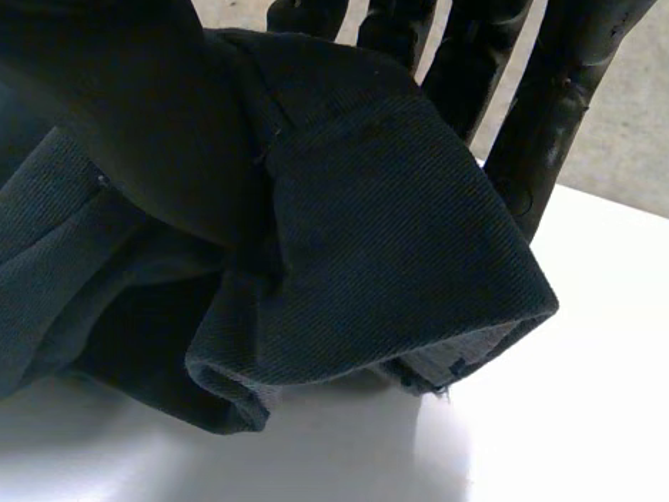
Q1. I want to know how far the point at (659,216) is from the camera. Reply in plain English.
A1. Along the camera's viewing axis, the point at (659,216) is 25.5 in out.

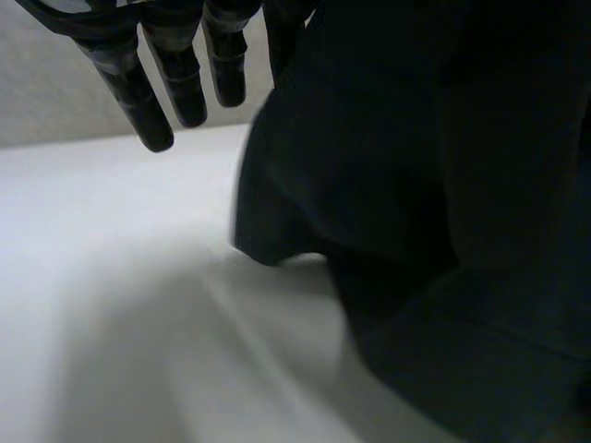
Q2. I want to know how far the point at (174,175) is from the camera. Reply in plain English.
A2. Along the camera's viewing axis, the point at (174,175) is 17.4 in out.

